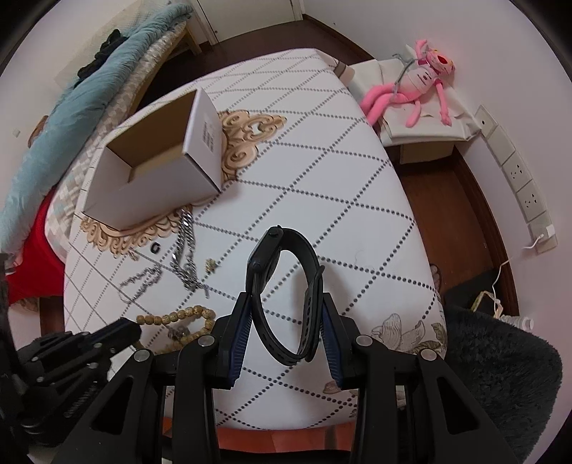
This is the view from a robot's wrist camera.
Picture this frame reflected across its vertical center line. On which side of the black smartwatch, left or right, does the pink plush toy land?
Left.
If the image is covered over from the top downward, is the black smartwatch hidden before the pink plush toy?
No.
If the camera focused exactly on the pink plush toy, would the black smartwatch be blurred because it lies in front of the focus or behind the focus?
In front of the focus.
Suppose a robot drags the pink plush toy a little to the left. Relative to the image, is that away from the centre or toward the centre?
Toward the centre.
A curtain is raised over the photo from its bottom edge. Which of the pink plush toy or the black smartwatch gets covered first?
The black smartwatch.
